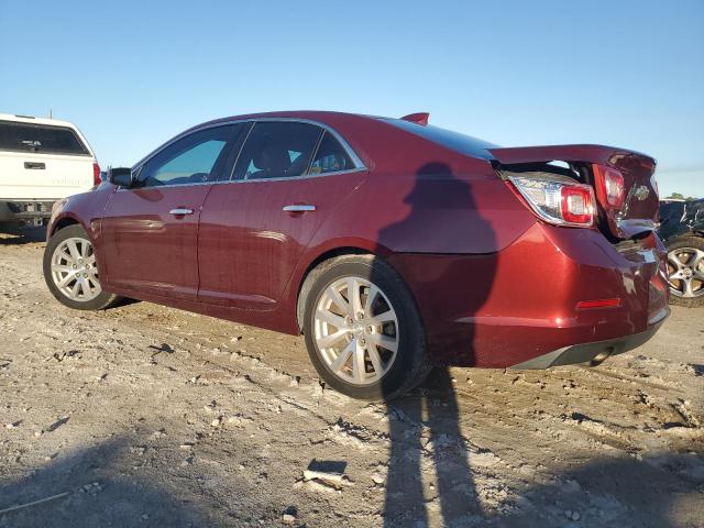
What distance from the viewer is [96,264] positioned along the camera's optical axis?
4.52m

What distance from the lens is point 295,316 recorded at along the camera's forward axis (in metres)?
3.16

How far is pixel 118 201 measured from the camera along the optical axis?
14.1 feet

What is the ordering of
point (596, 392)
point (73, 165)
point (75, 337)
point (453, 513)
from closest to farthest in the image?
point (453, 513) < point (596, 392) < point (75, 337) < point (73, 165)

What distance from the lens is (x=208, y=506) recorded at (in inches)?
76.2

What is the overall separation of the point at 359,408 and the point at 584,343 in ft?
3.78

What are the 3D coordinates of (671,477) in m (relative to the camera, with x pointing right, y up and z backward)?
(1.34, -0.89, -2.21)

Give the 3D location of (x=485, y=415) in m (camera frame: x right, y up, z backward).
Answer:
(0.69, -0.79, -2.75)

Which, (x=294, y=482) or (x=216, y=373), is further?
(x=216, y=373)

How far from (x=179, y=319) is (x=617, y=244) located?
3.42 m

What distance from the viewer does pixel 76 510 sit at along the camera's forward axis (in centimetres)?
188

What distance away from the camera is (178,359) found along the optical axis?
3473 mm

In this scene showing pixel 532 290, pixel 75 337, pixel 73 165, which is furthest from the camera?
pixel 73 165

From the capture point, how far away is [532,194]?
239 cm

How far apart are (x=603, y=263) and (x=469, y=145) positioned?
3.24ft

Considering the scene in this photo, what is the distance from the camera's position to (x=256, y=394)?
293 centimetres

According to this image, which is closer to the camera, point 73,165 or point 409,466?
point 409,466

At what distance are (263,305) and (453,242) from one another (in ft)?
4.45

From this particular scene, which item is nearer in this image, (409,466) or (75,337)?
(409,466)

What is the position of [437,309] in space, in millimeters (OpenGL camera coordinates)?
(413, -221, -2564)

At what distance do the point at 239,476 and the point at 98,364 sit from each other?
65.4 inches

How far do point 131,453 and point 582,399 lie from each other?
2382 millimetres

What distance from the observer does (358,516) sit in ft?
6.20
